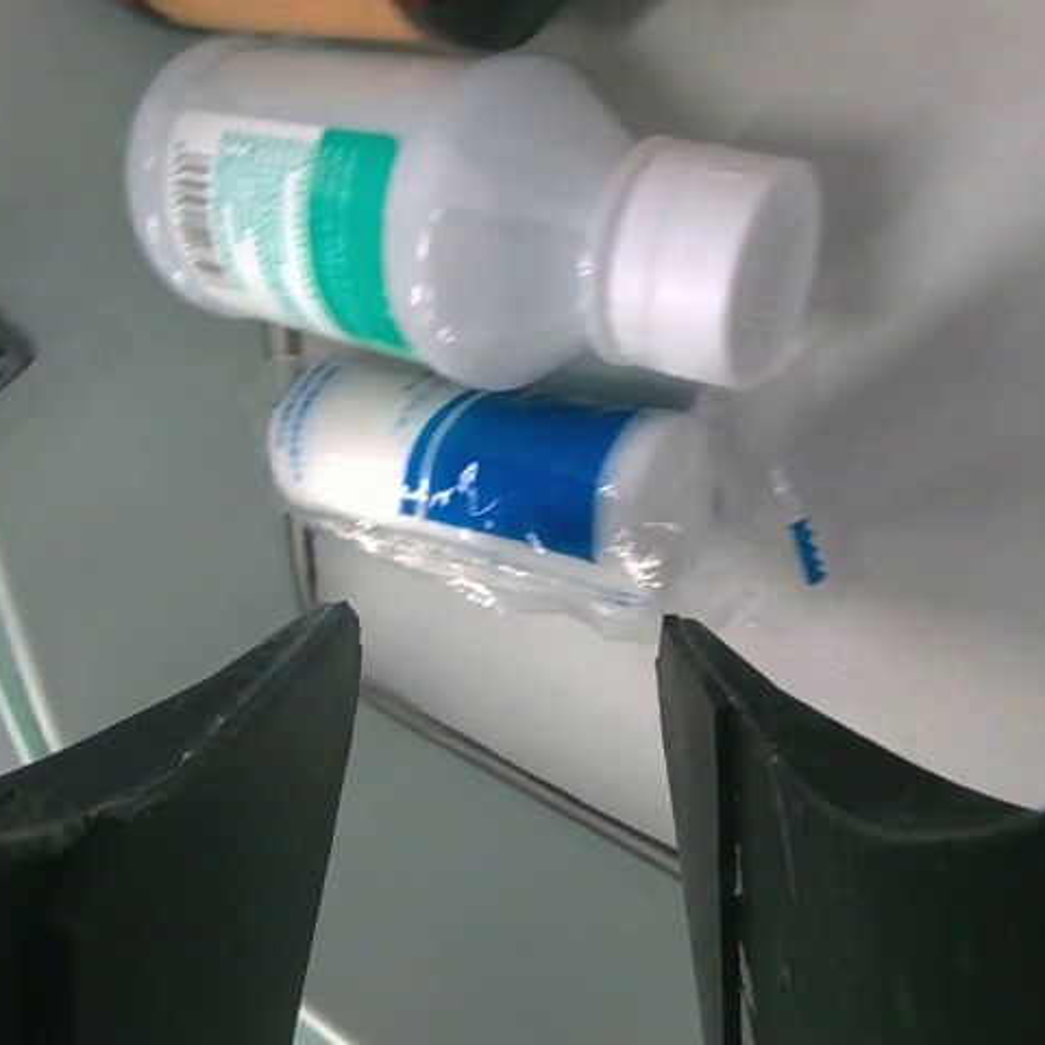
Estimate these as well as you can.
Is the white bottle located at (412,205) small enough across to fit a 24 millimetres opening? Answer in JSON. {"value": false}
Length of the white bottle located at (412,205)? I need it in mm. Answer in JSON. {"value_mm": 102}
